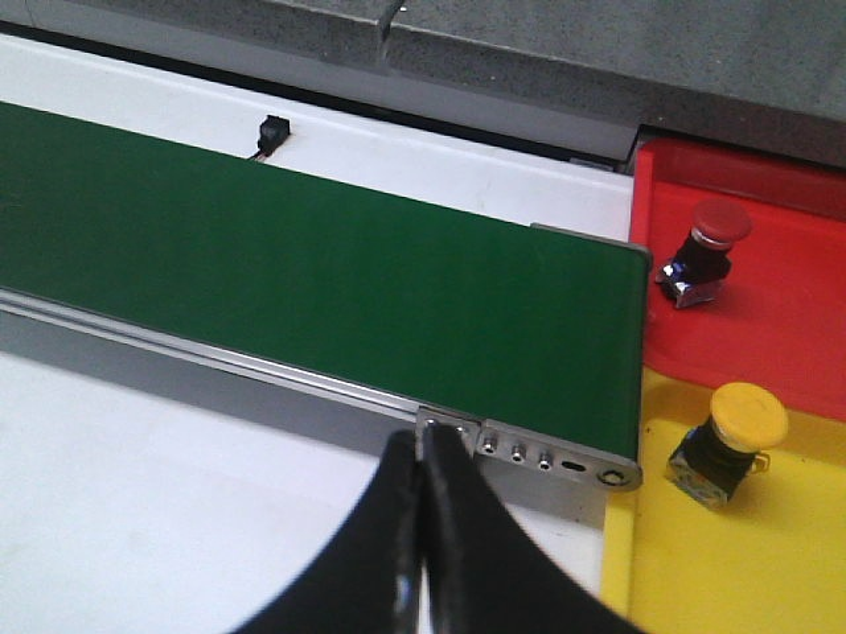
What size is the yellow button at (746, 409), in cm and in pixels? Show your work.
Actual size ≈ 3.6 cm
Edges: (733, 383), (766, 448)
Apparent size = sqrt((766 - 733)^2 + (448 - 383)^2) = 73 px
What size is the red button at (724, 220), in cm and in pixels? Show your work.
Actual size ≈ 3.6 cm
Edges: (694, 220), (750, 220)
Apparent size = 750 - 694 = 56 px
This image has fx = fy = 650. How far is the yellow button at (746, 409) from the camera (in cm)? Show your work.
Distance from the camera = focal length * actual size / apparent size = 650 * 3.6 / 73 = 32.1 cm
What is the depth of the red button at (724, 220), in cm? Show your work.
Distance from the camera = focal length * actual size / apparent size = 650 * 3.6 / 56 = 41.8 cm
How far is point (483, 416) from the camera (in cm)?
32.9
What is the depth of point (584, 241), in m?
0.416
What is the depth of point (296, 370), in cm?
34.0
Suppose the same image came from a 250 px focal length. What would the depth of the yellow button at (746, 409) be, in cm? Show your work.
Distance from the camera = focal length * actual size / apparent size = 250 * 3.6 / 73 = 12.3 cm
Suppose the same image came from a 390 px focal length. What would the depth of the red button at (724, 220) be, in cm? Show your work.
Distance from the camera = focal length * actual size / apparent size = 390 * 3.6 / 56 = 25.1 cm
